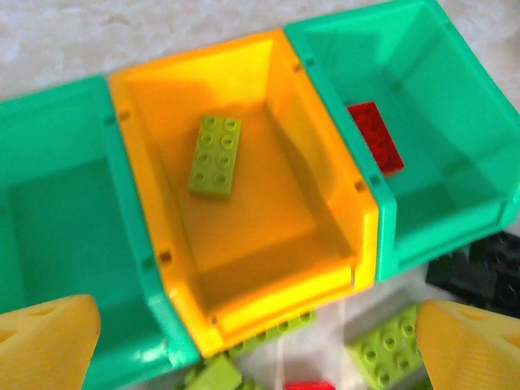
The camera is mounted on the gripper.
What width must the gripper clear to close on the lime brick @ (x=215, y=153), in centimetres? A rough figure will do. 3
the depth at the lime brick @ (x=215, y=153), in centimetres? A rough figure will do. 24
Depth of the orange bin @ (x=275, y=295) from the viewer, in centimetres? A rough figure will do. 19
